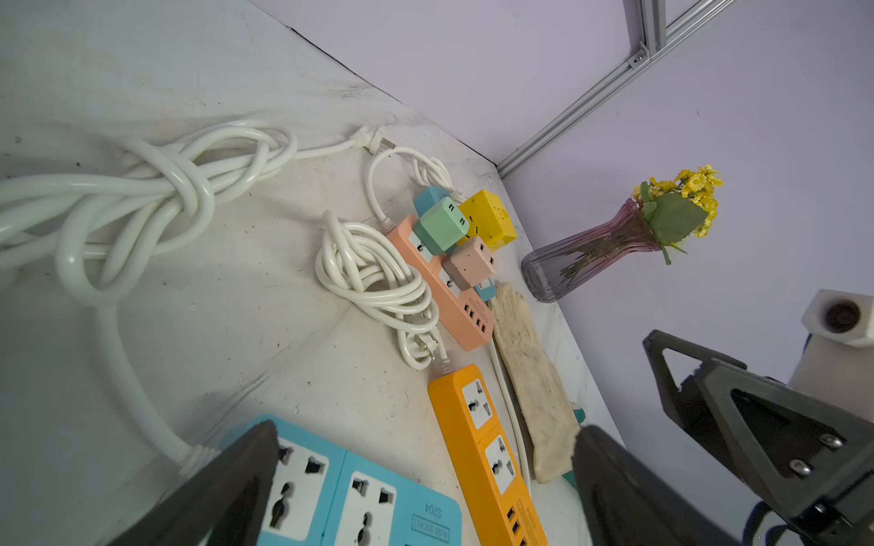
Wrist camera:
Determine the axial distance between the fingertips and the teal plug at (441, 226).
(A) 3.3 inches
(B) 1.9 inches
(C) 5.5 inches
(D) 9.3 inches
(D)
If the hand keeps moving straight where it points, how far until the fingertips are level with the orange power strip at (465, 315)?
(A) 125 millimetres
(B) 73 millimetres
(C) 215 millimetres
(C)
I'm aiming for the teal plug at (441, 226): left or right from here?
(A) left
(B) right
(B)
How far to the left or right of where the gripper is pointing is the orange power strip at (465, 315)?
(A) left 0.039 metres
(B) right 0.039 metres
(B)
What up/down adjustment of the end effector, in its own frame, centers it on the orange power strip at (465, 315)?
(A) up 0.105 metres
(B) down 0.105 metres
(B)
